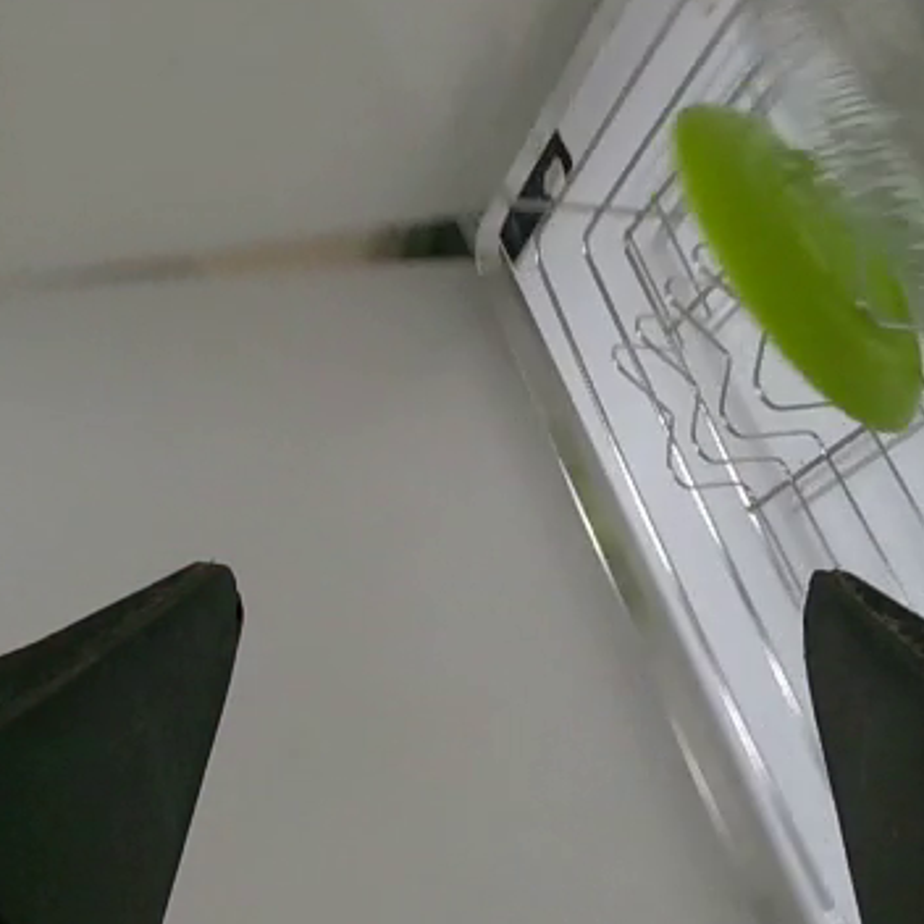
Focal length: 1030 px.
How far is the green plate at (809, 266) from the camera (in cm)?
37.8
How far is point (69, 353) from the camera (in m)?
0.609
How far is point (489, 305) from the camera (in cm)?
75.5
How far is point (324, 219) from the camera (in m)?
0.687
